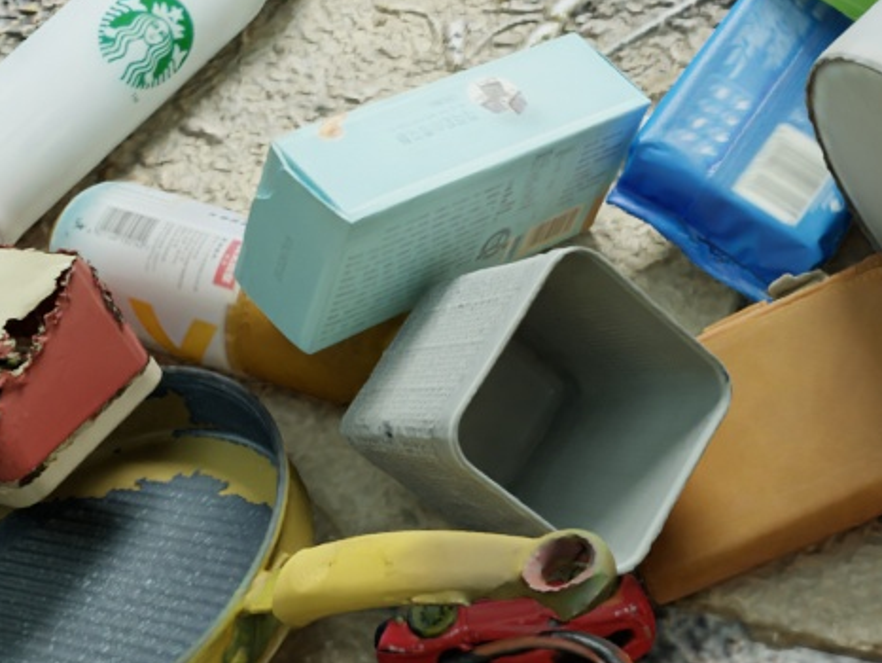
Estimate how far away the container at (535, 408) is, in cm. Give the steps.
Opposite edges: (404, 319), (678, 497)
Real span ≈ 12.2 cm
Span in the image = √((678 - 404)² + (497 - 319)²) = 327 px
Focal length ≈ 1740 px
Distance = focal length × real span / span in the image = 1740 × 12.2 / 327 = 64.9 cm
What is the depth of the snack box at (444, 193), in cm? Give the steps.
Opposite edges: (238, 280), (647, 98)
Real span ≈ 18.0 cm
Span in the image = √((647 - 238)² + (280 - 98)²) = 448 px
Distance = focal length × real span / span in the image = 1740 × 18.0 / 448 = 69.9 cm
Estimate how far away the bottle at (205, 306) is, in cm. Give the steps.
Opposite edges: (69, 200), (363, 384)
Real span ≈ 14.9 cm
Span in the image = √((363 - 69)² + (384 - 200)²) = 347 px
Distance = focal length × real span / span in the image = 1740 × 14.9 / 347 = 74.7 cm
